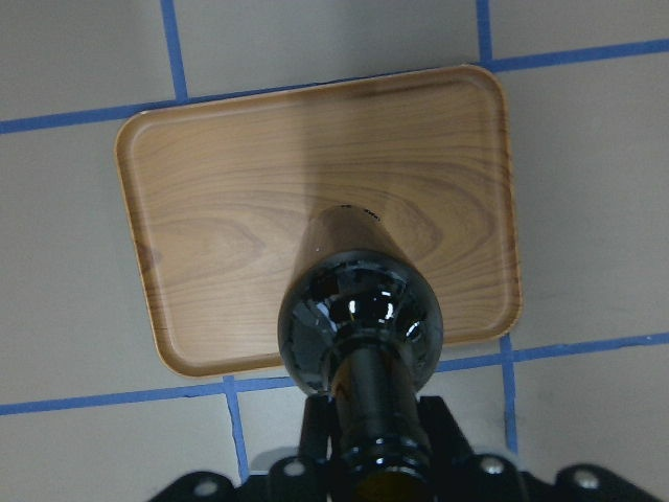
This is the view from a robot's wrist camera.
[INFO] more distant of point (445, 35) / point (383, 460): point (445, 35)
[INFO] depth to point (201, 419): 432 mm
[INFO] point (165, 276) observed depth: 406 mm
[INFO] camera range to point (527, 446): 436 mm
[INFO] point (183, 182) depth estimate: 393 mm
[INFO] point (316, 428) range from camera: 138 mm
[INFO] Distance (point (183, 182), point (445, 35)): 239 mm
